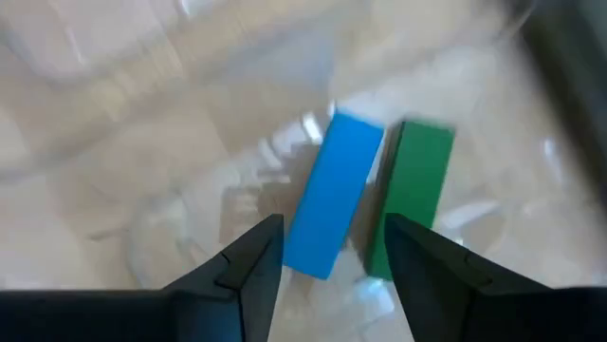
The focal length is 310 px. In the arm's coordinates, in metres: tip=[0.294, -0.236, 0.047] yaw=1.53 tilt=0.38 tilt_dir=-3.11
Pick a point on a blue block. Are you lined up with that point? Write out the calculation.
Blue block: at (334, 194)
Going straight down, the gripper lands at: (331, 214)
Offset right in the picture ≈ 0.002 m
Offset up in the picture ≈ 0.009 m
Picture right, in the arm's axes = (cos(yaw), sin(yaw)) = (cos(1.53), sin(1.53)) = (0.041, 0.999)
Picture up, in the arm's axes = (-sin(yaw), cos(yaw)) = (-0.999, 0.041)
Move = offset right · picture right + offset up · picture up = 0.002 · (0.041, 0.999) + 0.009 · (-0.999, 0.041) = (-0.009, 0.002) m
Goal = tip + move = (0.294, -0.236) + (-0.009, 0.002) = (0.285, -0.234) m
Length of the move = √((-0.009)² + 0.002²) = 0.009 m
Lined up (within 0.02 m)? 0.009 < 0.02, so yes
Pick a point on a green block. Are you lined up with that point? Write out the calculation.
Green block: at (412, 194)
Going straight down, the gripper lands at: (331, 214)
Offset right in the picture ≈ 0.037 m
Offset up in the picture ≈ 0.010 m
Picture right, in the arm's axes = (cos(yaw), sin(yaw)) = (cos(1.53), sin(1.53)) = (0.041, 0.999)
Picture up, in the arm's axes = (-sin(yaw), cos(yaw)) = (-0.999, 0.041)
Move = offset right · picture right + offset up · picture up = 0.037 · (0.041, 0.999) + 0.010 · (-0.999, 0.041) = (-0.008, 0.037) m
Goal = tip + move = (0.294, -0.236) + (-0.008, 0.037) = (0.286, -0.199) m
Length of the move = √((-0.008)² + 0.037²) = 0.038 m
Lined up (within 0.02 m)? 0.038 ≥ 0.02, so no
